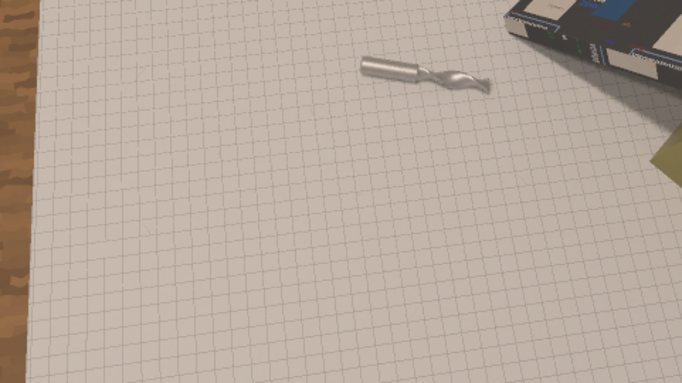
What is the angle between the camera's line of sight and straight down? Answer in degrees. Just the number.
13
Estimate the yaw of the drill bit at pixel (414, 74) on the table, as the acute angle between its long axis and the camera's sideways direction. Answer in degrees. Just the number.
10
